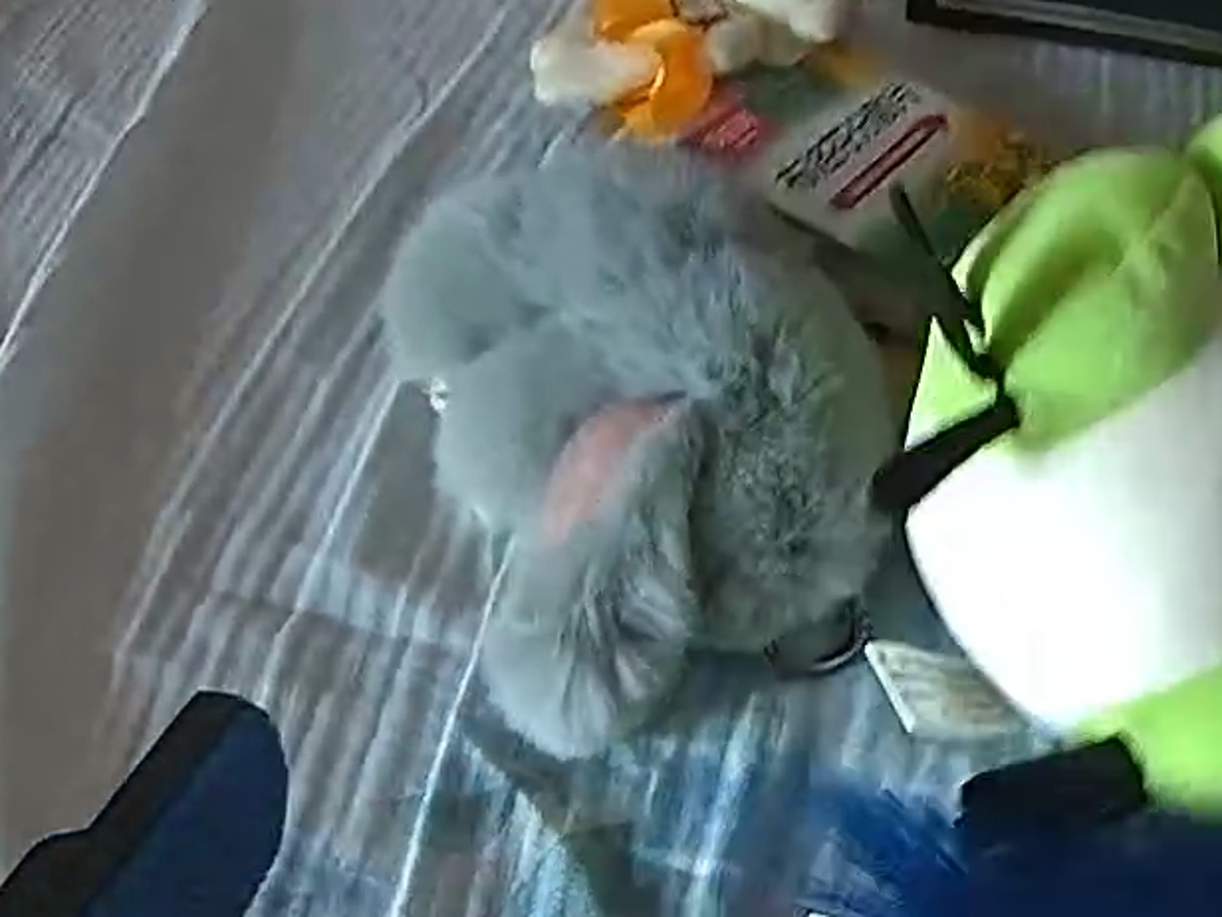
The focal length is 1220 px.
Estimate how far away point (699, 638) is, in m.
0.253
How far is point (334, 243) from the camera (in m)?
0.355
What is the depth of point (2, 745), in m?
0.248
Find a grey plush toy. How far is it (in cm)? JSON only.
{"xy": [661, 401], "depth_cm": 25.5}
